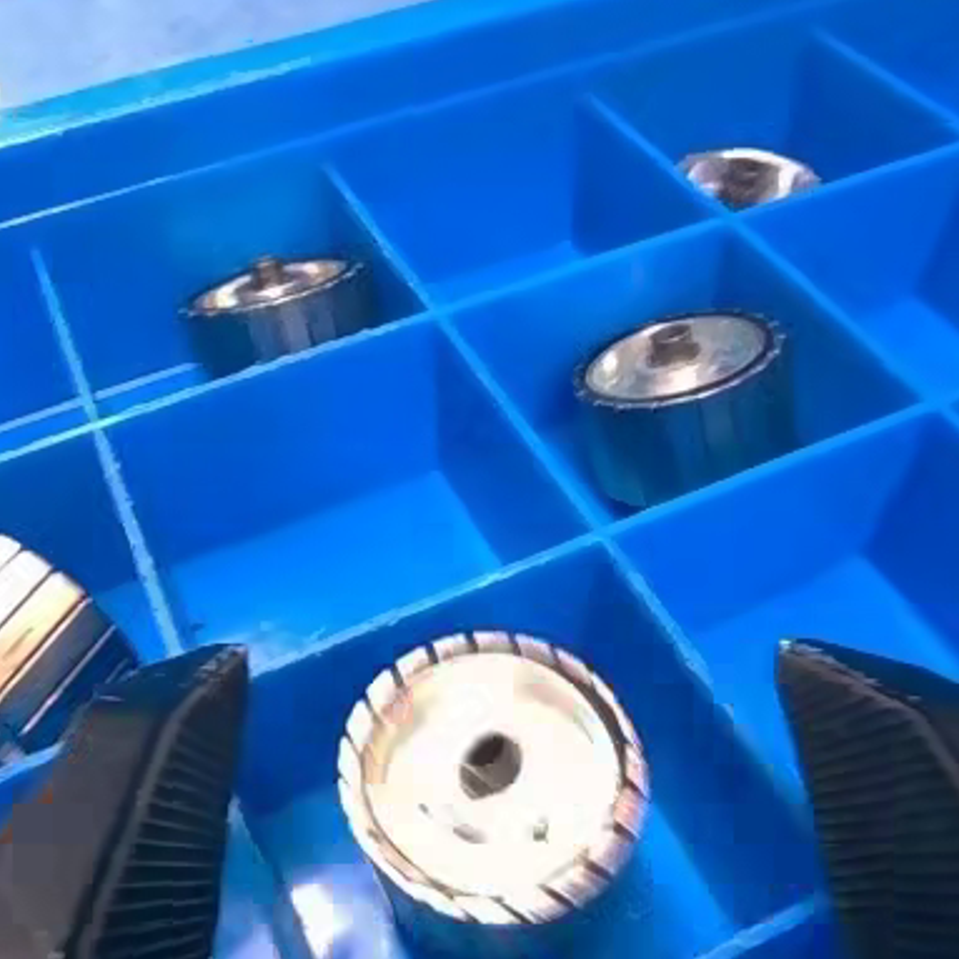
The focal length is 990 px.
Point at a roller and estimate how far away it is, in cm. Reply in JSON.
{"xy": [492, 774], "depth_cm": 12.2}
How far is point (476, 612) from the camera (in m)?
0.135
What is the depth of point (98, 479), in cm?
15.6
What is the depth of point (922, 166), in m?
0.178
